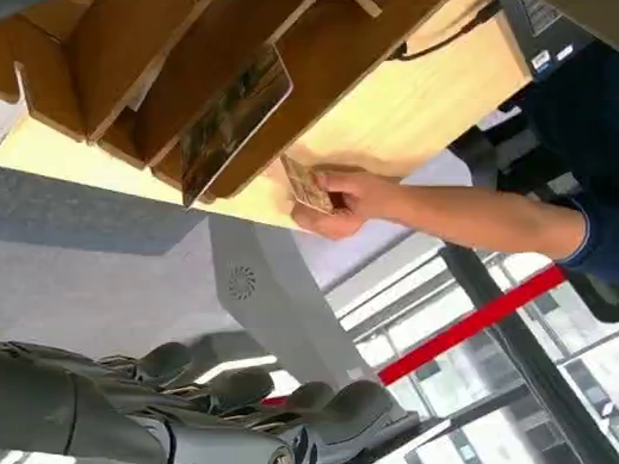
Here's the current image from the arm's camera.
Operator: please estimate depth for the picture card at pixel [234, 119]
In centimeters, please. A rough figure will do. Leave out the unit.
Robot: 17
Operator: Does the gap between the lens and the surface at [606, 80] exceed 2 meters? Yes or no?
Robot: No.
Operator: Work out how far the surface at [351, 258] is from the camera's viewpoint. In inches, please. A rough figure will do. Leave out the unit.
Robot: 131
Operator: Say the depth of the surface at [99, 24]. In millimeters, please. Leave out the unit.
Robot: 191
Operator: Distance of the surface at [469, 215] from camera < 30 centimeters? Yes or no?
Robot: No.
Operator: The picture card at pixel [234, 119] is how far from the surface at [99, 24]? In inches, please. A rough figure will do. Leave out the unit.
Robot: 3
